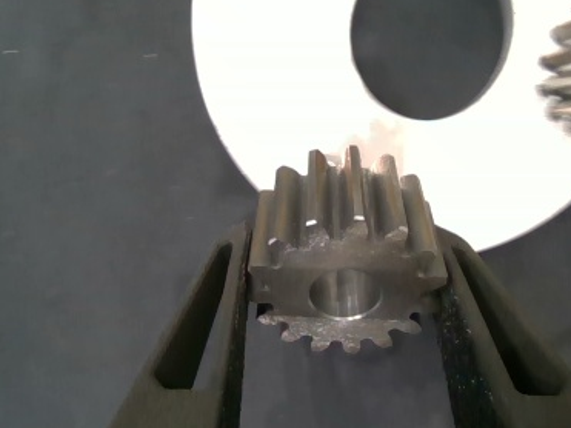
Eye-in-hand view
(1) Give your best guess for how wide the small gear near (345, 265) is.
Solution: roughly 3.8 cm
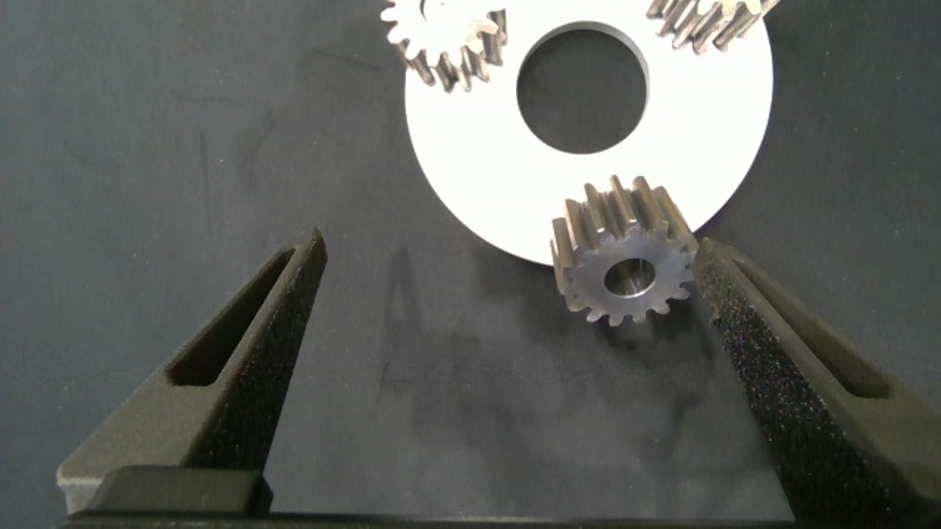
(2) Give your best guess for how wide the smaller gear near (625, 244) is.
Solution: roughly 4.0 cm
